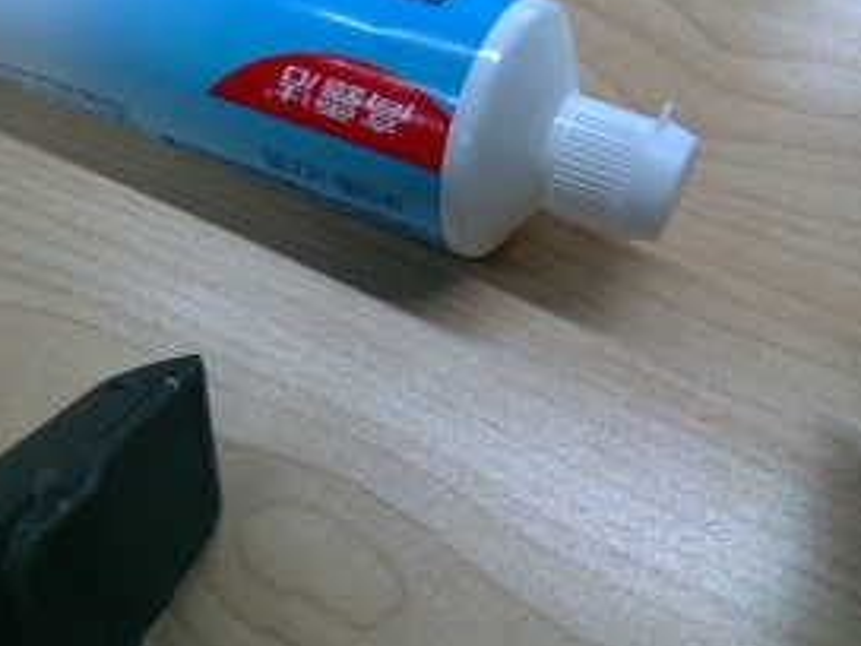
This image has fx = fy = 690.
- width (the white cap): 1.9 cm
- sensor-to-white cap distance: 9.1 cm
